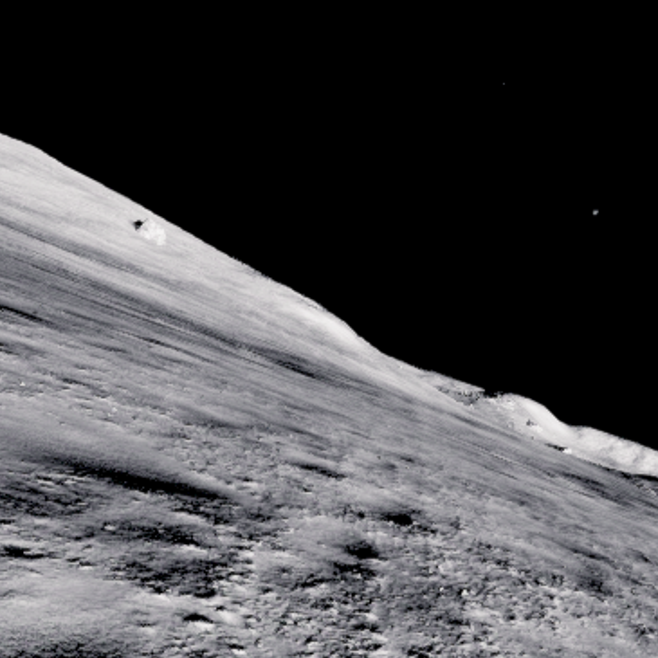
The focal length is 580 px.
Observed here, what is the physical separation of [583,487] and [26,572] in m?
22.2

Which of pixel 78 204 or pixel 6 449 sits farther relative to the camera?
pixel 78 204

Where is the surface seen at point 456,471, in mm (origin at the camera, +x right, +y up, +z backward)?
(2350, -2607, -10107)

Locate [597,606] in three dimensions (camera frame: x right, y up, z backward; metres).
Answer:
(2.30, -2.40, -4.55)

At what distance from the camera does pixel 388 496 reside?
578 cm

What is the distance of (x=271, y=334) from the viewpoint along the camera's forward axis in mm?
46239

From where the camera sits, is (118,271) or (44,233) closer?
(118,271)

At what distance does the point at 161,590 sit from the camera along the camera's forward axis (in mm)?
2414

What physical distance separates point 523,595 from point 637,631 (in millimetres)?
1120

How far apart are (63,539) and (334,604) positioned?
1.23m

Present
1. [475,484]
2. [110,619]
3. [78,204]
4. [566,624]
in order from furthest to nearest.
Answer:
[78,204]
[475,484]
[566,624]
[110,619]

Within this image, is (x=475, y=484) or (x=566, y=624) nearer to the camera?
(x=566, y=624)

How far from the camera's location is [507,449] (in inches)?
1037

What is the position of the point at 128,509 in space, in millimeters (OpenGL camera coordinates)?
(-989, -934, -3125)

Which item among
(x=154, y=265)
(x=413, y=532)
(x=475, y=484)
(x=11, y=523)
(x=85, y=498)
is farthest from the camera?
(x=154, y=265)

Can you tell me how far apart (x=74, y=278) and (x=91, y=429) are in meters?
18.7

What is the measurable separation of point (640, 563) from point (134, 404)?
23.9 feet

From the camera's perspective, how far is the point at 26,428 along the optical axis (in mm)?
3822

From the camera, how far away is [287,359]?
26.1 m

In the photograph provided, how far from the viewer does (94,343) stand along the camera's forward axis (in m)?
8.37

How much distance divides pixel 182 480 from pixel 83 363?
128 inches

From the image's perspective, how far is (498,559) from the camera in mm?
4891

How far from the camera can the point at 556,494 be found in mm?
13303
